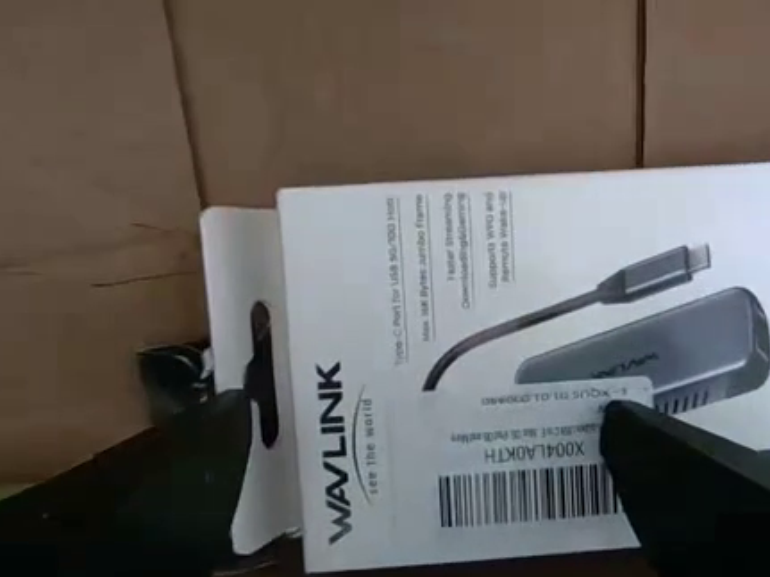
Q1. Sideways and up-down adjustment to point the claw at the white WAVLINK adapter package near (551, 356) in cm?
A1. right 2.3; up 1.3

